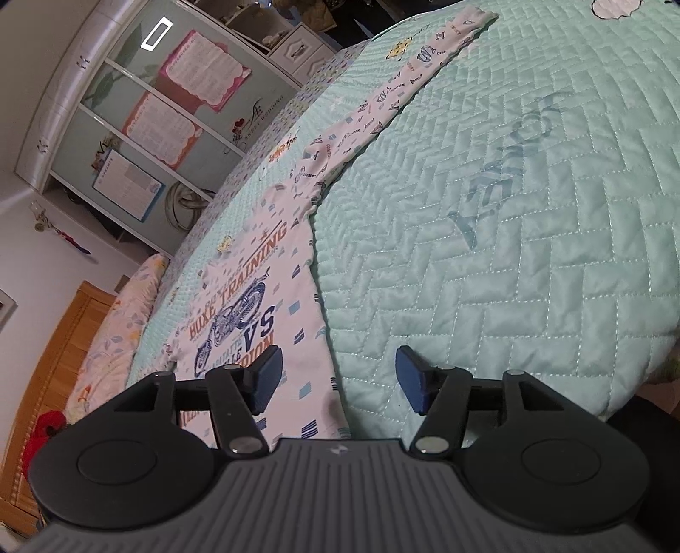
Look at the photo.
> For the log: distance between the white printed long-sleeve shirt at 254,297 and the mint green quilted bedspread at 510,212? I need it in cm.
approximately 28.7cm
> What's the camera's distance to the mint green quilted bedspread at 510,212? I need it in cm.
approximately 14.8cm
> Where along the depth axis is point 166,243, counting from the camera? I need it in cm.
approximately 257.3cm
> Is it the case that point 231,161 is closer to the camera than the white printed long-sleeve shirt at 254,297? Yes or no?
no
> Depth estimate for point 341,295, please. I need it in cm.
approximately 23.5cm
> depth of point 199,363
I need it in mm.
approximately 406mm
